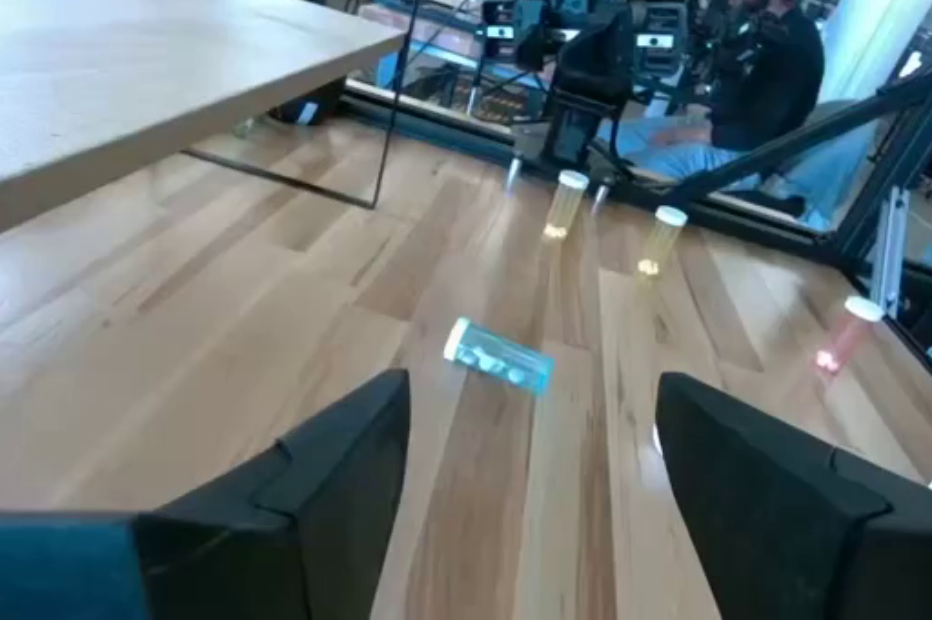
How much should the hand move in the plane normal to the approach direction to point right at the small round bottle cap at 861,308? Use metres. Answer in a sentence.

To line the gripper up with the small round bottle cap at 861,308 in its own frame, it should move 0.277 metres to the right and 0.108 metres down.

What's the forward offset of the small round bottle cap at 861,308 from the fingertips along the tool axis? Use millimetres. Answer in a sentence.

Along the gripper's pointing direction, the small round bottle cap at 861,308 lies ahead of the fingertips by 331 millimetres.

